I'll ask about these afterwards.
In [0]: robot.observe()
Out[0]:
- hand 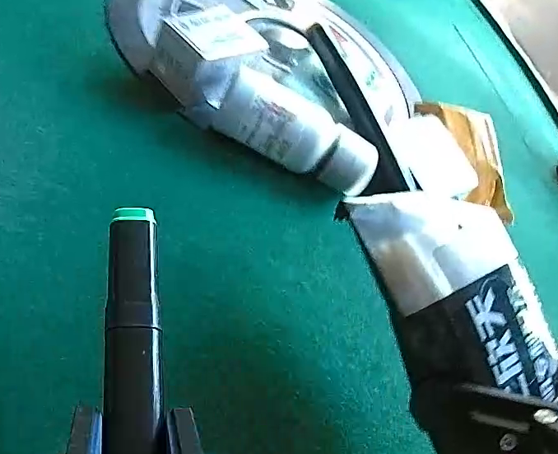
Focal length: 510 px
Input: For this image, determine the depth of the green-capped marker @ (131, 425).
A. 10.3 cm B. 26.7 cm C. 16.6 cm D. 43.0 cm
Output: A.
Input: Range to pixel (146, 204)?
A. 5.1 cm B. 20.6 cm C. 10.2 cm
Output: B.
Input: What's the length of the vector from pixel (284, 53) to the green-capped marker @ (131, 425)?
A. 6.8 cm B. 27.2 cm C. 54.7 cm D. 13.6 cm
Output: B.
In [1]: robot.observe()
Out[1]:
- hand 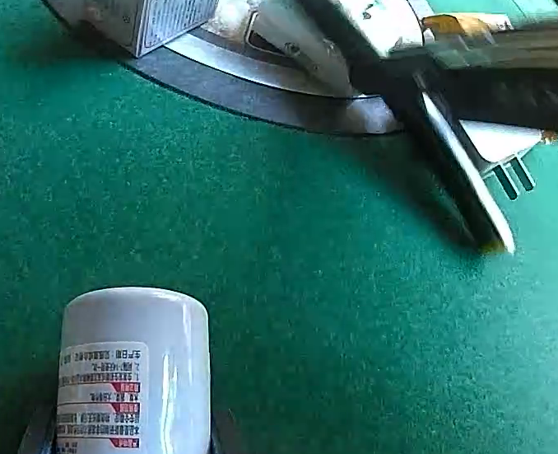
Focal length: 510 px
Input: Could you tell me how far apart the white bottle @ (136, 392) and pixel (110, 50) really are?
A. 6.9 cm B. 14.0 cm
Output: B.
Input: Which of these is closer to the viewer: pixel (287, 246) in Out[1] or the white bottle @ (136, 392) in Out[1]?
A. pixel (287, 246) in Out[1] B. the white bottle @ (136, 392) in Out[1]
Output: B.
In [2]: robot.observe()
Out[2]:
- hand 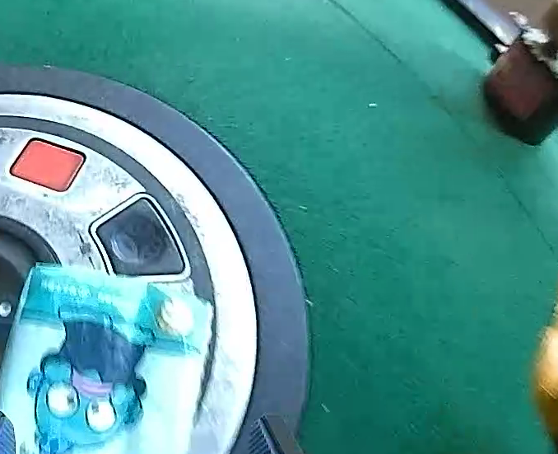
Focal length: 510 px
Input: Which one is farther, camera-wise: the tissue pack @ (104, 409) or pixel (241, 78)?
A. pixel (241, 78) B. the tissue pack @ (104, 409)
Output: A.
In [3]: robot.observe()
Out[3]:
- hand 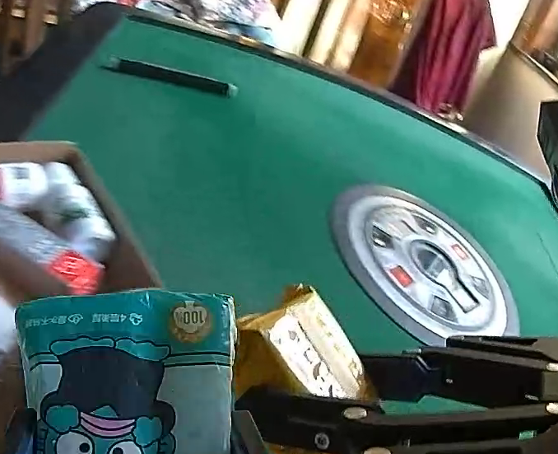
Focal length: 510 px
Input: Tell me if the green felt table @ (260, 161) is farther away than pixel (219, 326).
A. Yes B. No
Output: A.
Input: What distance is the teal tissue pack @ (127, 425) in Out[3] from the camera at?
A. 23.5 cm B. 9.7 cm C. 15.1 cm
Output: B.
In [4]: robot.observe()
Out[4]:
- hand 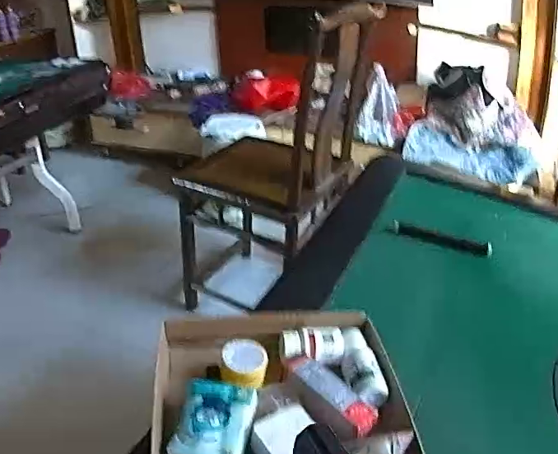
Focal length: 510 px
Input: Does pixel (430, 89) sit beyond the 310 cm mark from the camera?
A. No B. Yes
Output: A.
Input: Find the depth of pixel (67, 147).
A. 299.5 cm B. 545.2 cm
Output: A.
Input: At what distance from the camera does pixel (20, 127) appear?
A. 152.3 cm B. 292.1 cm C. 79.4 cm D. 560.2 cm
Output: A.
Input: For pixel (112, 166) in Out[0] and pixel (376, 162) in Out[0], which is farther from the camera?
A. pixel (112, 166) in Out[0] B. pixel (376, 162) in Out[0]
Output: B.
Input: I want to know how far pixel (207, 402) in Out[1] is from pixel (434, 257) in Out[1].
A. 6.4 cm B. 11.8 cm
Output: B.
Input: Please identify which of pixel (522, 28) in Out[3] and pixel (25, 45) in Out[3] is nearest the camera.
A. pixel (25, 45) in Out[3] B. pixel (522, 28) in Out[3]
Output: A.
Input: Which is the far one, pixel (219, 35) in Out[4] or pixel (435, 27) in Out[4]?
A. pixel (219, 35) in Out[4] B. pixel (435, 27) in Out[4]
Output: A.
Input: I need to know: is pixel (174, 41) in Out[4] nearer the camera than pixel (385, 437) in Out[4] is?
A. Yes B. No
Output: B.
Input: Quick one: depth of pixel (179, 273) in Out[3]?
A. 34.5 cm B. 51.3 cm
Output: A.
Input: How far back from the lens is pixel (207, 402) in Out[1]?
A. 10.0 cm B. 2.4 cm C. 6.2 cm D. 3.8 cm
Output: A.
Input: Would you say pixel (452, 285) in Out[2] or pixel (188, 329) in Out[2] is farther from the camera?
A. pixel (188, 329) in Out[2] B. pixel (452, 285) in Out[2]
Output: B.
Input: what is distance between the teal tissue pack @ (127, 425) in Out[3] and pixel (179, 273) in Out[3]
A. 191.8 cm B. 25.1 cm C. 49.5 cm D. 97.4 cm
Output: B.
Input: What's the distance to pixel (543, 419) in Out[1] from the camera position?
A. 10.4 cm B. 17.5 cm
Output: B.
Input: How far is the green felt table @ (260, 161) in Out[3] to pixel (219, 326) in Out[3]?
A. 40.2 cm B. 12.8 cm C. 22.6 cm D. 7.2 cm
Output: A.
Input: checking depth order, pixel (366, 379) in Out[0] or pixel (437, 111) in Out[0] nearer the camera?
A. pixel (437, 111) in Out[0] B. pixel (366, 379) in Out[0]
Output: B.
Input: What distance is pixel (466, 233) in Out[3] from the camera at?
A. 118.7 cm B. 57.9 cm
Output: B.
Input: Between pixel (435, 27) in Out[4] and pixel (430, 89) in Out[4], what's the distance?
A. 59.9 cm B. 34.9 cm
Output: B.
